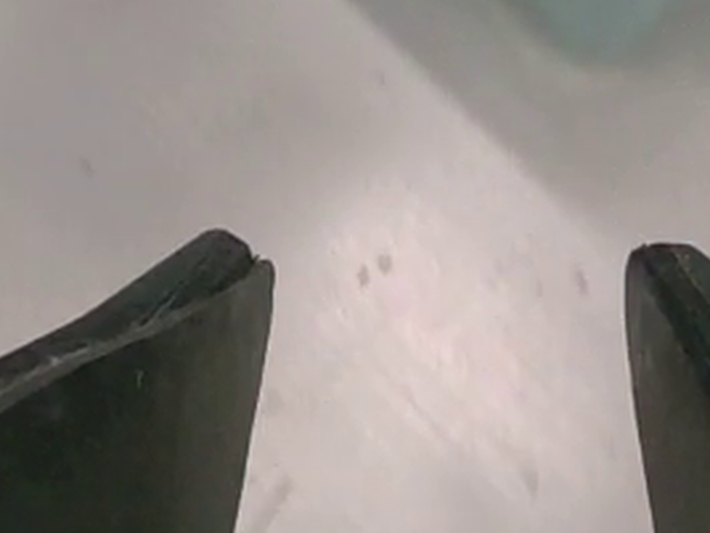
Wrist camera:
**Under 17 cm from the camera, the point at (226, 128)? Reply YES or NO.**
NO

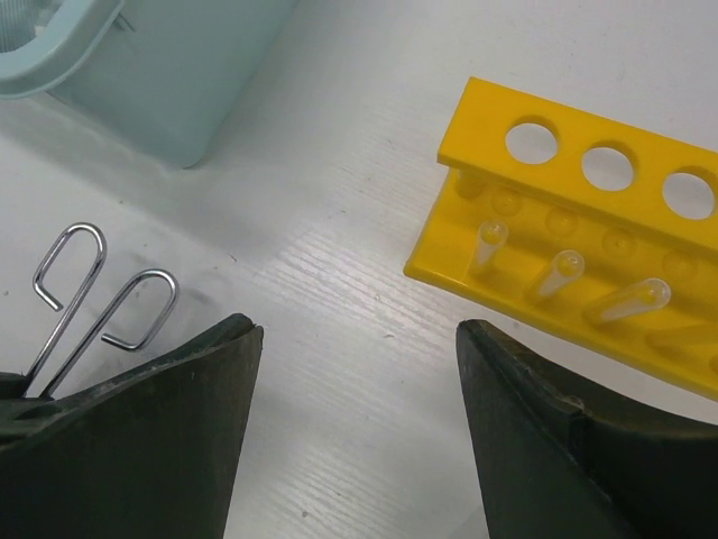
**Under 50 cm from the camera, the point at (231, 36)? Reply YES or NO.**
YES

